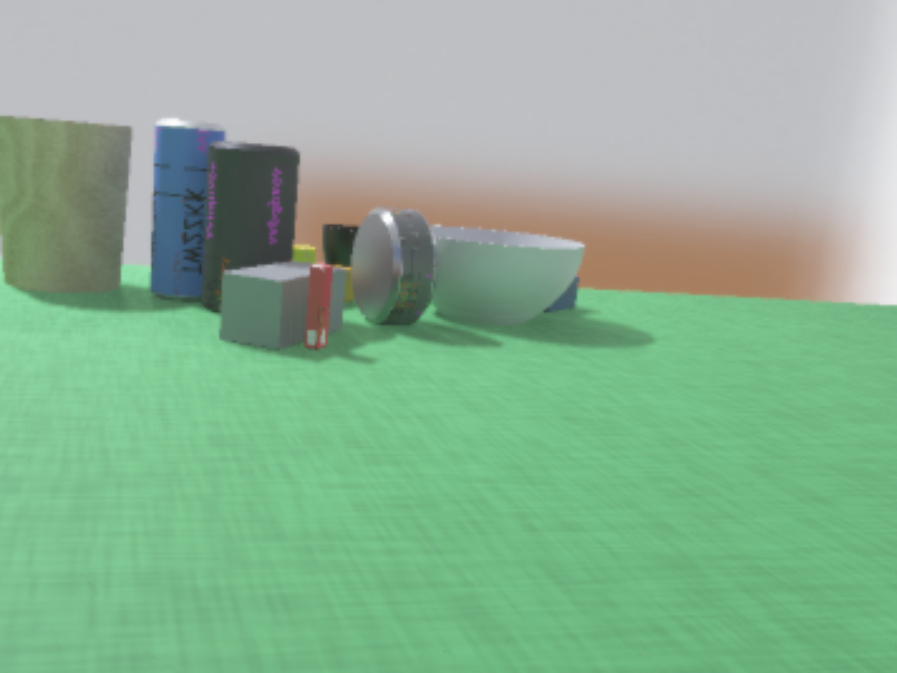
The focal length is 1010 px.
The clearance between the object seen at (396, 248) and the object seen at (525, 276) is 1.2 centimeters.
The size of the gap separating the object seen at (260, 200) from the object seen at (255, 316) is 1.4 centimeters.
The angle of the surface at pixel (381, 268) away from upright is 0°.
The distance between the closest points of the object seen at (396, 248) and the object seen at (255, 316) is 3.1 centimeters.
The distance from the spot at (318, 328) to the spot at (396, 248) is 10.5 centimeters.
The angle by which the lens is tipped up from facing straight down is 80°.
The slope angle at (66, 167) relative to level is 87°.
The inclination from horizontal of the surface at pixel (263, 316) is 90°.
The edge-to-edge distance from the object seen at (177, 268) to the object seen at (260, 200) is 0.6 centimeters.
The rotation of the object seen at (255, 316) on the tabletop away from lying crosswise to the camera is 71°.
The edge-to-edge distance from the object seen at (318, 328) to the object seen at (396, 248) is 7.5 centimeters.
